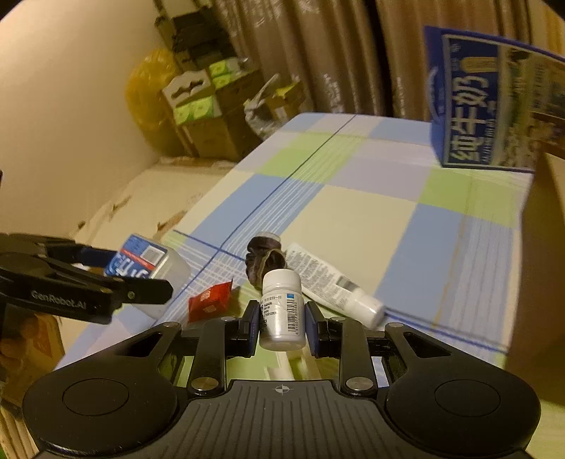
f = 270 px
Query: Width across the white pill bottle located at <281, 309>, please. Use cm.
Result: 2.2 cm
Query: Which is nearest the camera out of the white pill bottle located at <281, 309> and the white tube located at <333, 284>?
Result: the white pill bottle
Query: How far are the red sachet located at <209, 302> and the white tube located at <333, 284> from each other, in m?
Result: 0.132 m
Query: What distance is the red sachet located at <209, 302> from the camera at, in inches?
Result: 10.8 in
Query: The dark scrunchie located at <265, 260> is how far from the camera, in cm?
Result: 27.1 cm
